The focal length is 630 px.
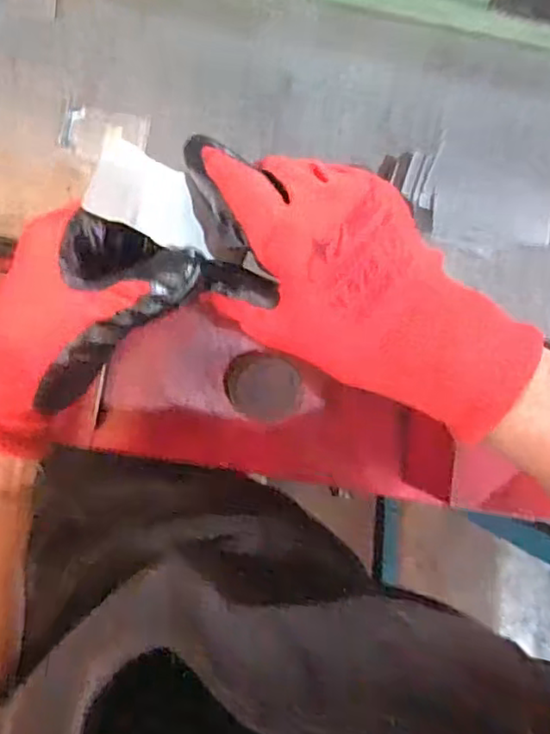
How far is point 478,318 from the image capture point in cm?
28.4

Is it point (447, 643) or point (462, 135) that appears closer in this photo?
point (447, 643)

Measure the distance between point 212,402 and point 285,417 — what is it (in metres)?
0.07

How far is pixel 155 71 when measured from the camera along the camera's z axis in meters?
0.43

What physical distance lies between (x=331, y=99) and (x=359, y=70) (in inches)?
1.19

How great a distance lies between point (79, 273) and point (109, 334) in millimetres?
33

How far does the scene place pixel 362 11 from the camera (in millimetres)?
452

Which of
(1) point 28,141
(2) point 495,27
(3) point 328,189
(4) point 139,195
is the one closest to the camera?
(3) point 328,189

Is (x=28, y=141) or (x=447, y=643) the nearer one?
(x=447, y=643)

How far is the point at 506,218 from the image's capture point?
48.1cm

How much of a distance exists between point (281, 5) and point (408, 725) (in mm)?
434

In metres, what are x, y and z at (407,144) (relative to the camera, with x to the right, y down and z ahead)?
(0.096, -0.171, 0.480)

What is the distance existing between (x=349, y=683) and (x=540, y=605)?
138.7 centimetres

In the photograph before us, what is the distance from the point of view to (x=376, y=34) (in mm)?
463

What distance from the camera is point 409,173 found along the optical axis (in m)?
0.46

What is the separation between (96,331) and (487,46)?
0.40m

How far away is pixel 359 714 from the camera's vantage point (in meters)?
0.24

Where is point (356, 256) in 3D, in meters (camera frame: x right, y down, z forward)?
(0.029, -0.044, 0.246)

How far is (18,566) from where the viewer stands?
334 mm

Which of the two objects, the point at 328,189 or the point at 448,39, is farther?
the point at 448,39

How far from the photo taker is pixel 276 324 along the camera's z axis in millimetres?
274

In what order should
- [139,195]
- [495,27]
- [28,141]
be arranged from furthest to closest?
[495,27] > [28,141] > [139,195]

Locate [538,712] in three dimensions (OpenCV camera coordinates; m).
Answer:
(0.083, 0.111, 0.242)
